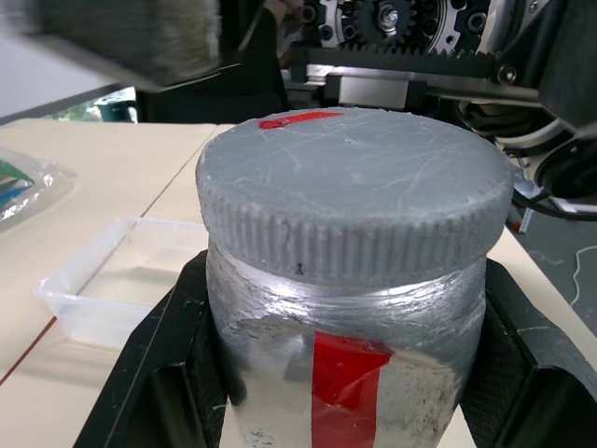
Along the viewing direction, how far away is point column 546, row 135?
0.203 metres

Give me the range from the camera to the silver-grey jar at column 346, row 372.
0.058 metres

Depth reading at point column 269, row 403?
0.067 metres

